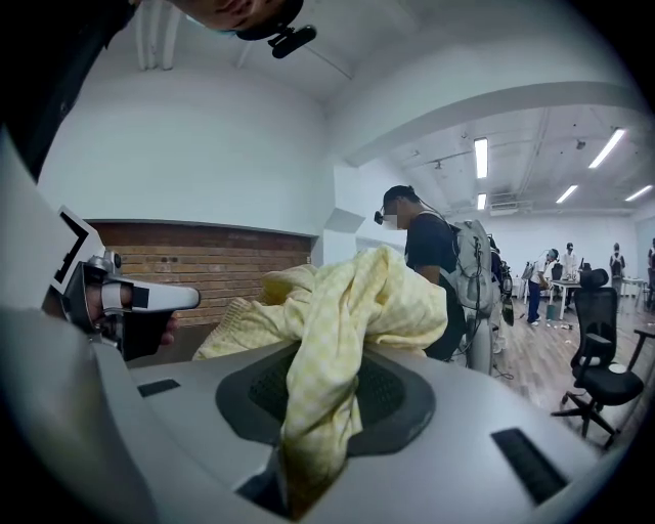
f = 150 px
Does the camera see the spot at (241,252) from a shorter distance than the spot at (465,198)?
Yes
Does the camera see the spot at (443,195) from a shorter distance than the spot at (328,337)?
No
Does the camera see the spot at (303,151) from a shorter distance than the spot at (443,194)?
Yes
